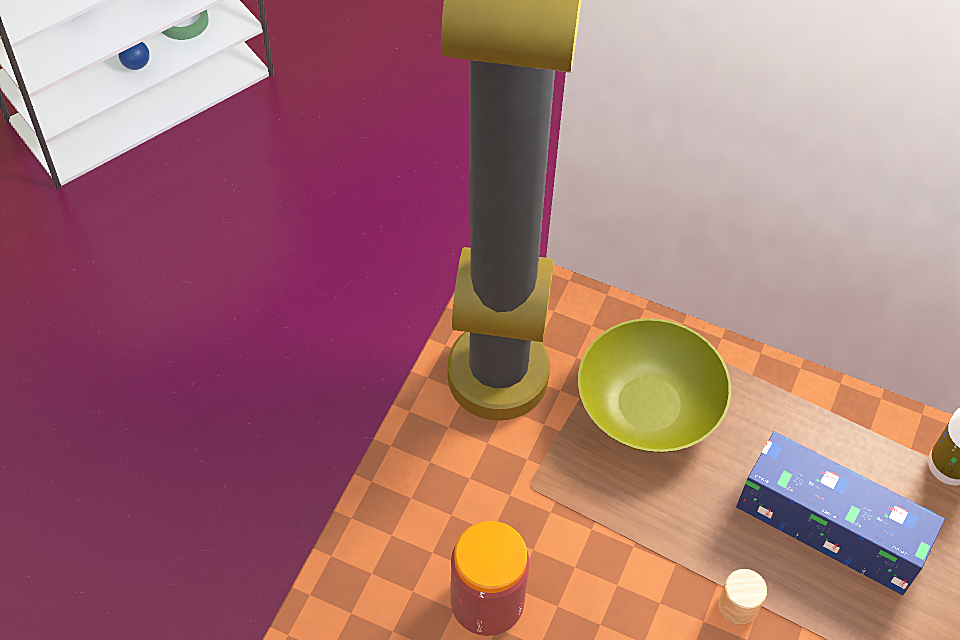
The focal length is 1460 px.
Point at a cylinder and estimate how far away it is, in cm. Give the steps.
Location: (742, 596)
Edge pixels: (730, 620), (754, 572)
Size in pixels = √((754 − 730)² + (620 − 572)²) = 54 px
Physical size ≈ 5.8 cm
Distance from the camera = focal length × physical size ÷ size in pixels = 1460 × 5.8 ÷ 54 = 156.8 cm
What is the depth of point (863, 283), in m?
2.06
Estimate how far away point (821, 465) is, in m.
1.58
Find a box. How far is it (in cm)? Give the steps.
Location: (840, 513)
Edge pixels: (752, 469), (926, 558)
Size in pixels = √((926 − 752)² + (558 − 469)²) = 195 px
Physical size ≈ 20.1 cm
Distance from the camera = focal length × physical size ÷ size in pixels = 1460 × 20.1 ÷ 195 = 150.5 cm
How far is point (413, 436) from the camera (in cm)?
168.0
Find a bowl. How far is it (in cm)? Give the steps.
Location: (654, 385)
Edge pixels: (578, 385), (730, 385)
Size in pixels = 730 − 578 = 152 px
Physical size ≈ 17.4 cm
Distance from the camera = focal length × physical size ÷ size in pixels = 1460 × 17.4 ÷ 152 = 167.1 cm
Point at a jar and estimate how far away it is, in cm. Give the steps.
Location: (489, 578)
Edge pixels: (451, 578), (527, 578)
Size in pixels = 527 − 451 = 76 px
Physical size ≈ 7.6 cm
Distance from the camera = focal length × physical size ÷ size in pixels = 1460 × 7.6 ÷ 76 = 146.0 cm
